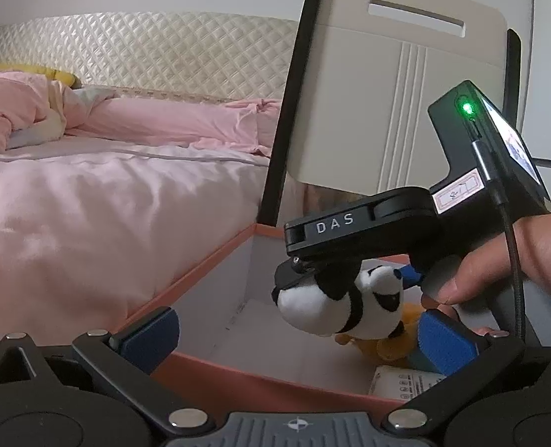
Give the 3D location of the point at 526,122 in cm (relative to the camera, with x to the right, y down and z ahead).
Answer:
(97.4, -39.9, 117.8)

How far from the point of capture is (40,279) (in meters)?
0.148

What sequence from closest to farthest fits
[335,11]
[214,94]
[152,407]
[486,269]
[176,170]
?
[152,407] → [486,269] → [176,170] → [335,11] → [214,94]

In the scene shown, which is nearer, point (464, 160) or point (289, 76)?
point (464, 160)

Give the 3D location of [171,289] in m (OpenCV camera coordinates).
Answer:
(-0.069, 0.043, 0.237)

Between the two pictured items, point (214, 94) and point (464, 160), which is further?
point (214, 94)

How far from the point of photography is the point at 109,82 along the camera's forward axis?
1.286 meters

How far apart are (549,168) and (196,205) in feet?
3.951

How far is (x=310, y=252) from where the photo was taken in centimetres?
21.7

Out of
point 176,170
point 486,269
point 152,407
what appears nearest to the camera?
point 152,407

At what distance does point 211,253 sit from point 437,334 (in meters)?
0.244

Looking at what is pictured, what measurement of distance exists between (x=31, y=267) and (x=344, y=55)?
46.6 cm

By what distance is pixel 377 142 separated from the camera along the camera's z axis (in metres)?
0.481

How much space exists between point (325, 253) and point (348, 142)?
0.993ft

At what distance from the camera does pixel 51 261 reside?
0.159 metres

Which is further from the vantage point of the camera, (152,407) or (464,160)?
(464,160)

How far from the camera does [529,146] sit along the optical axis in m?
1.142

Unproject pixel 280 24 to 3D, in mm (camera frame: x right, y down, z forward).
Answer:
(9, -705, 1191)

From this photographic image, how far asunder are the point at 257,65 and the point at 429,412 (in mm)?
1292

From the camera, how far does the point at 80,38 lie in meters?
1.294

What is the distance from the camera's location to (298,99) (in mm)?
490

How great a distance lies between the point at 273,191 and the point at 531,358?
43.8 centimetres

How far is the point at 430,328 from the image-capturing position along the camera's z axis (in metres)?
0.120
